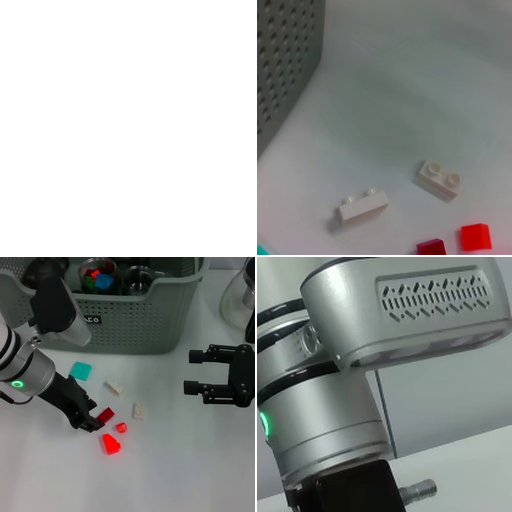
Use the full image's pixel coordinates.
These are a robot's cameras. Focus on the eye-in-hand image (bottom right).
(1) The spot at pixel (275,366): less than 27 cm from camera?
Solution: nope
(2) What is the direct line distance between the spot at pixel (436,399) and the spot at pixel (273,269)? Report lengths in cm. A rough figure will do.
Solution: Close to 47 cm.
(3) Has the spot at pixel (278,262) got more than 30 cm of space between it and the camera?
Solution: yep
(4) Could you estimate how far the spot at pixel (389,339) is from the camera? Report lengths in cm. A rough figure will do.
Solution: Roughly 34 cm.
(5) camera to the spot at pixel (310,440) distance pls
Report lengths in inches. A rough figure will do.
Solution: Depth: 15 in.
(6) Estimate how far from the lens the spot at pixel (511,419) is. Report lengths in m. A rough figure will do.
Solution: It's roughly 0.88 m from the lens.
